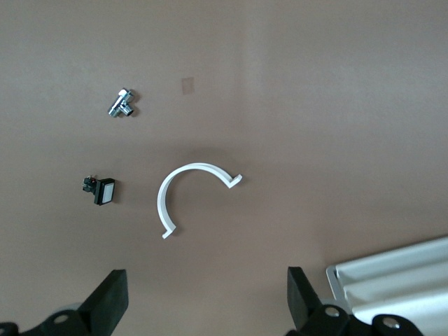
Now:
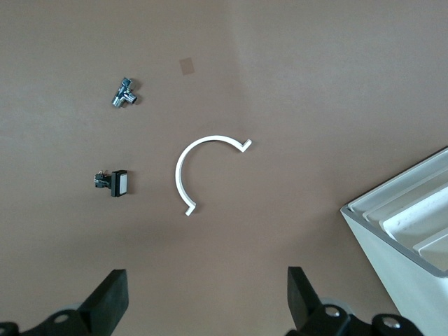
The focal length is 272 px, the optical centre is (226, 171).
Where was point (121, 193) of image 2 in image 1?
[104, 202]
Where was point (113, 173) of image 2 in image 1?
[99, 181]
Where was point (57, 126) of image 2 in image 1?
[56, 124]
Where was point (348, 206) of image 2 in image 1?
[335, 267]
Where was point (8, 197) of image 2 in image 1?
[7, 181]
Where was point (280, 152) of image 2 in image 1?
[271, 195]
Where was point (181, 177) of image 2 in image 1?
[165, 198]
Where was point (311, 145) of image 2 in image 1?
[308, 194]
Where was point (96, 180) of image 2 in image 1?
[84, 184]
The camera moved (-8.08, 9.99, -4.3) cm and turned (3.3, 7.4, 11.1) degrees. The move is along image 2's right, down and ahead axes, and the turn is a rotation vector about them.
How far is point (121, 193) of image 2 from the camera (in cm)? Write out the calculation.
Match in image 1: (104, 202)
Lens distortion: small
With the camera's turn undone = (104, 202) rotated by (-3.3, -7.4, -11.1) degrees = (68, 249)
Shift in y = 249 - 193 = 56 px
Pixels from centre = 249 - 171 = 78 px
Depth = (focal length · move down - pixels from centre · move ahead) / shift = (272 · 9.99 - 78 · (-4.3)) / 56 = (2717.28 - (-335.4)) / 56 = 3052.68 / 56 = 54.5 cm
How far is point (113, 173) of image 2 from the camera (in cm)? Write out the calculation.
Match in image 1: (99, 181)
Lens distortion: small
With the camera's turn undone = (99, 181) rotated by (-3.3, -7.4, -11.1) degrees = (59, 228)
Shift in y = 228 - 173 = 55 px
Pixels from centre = 228 - 171 = 57 px
Depth = (focal length · move down - pixels from centre · move ahead) / shift = (272 · 9.99 - 57 · (-4.3)) / 55 = (2717.28 - (-245.1)) / 55 = 2962.38 / 55 = 53.9 cm
